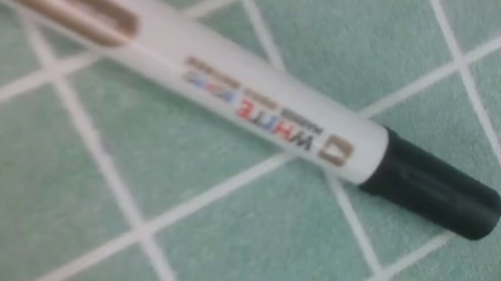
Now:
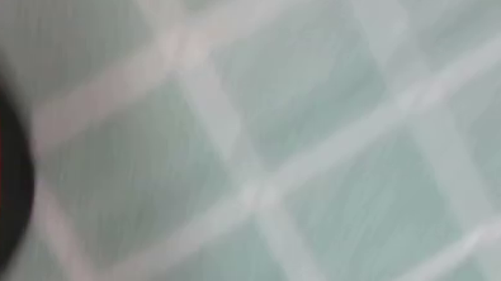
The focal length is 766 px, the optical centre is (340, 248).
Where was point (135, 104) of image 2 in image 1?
out of view
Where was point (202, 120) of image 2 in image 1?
out of view
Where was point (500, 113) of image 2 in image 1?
out of view
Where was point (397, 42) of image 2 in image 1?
out of view
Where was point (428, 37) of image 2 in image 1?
out of view
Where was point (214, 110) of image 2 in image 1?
out of view
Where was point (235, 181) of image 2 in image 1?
out of view
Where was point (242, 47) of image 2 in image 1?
out of view
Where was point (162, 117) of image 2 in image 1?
out of view
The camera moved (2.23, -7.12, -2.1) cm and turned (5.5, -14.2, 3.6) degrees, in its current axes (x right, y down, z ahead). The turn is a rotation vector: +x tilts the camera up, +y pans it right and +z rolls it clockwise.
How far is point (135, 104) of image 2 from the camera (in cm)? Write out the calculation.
In image 1: out of view, so can't triangulate
Estimated depth ≈ 20.5 cm
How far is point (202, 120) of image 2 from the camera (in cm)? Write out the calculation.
In image 1: out of view, so can't triangulate
Estimated depth ≈ 20.7 cm
